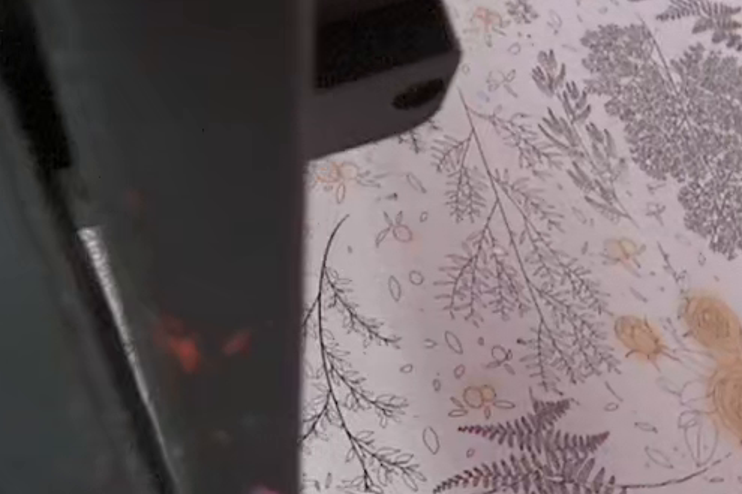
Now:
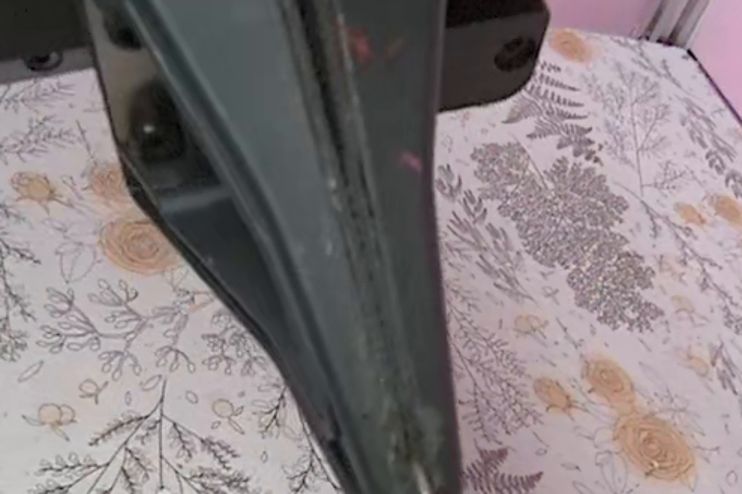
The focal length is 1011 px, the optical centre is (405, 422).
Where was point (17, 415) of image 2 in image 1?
out of view
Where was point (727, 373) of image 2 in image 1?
out of view
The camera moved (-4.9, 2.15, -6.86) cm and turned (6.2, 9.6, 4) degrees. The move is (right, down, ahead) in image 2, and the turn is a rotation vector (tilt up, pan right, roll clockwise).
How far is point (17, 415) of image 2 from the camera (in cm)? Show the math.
Match in image 1: out of view, so can't triangulate
Depth ~ 39.3 cm
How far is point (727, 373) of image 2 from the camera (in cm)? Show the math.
Match in image 1: out of view, so can't triangulate
Depth ~ 56.4 cm
